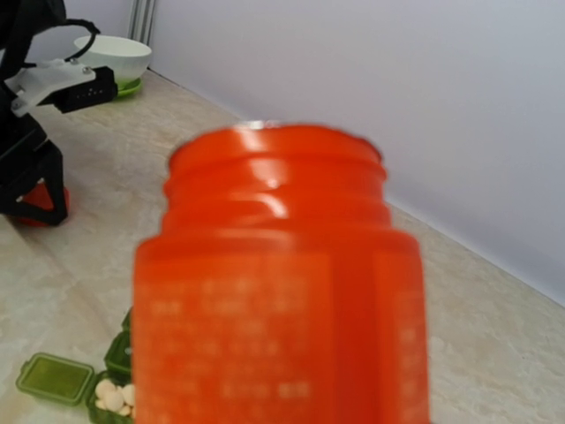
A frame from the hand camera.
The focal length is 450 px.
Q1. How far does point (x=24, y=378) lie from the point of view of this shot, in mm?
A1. Estimated at 227mm.

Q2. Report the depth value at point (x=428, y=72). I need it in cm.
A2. It's 55.1cm away.

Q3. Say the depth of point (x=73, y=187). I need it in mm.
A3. 427mm from the camera.

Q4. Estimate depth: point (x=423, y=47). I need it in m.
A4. Around 0.546m.

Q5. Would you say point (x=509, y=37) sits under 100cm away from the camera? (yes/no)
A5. Yes

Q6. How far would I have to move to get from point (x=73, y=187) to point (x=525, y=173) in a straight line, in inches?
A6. My estimate is 20.3in.

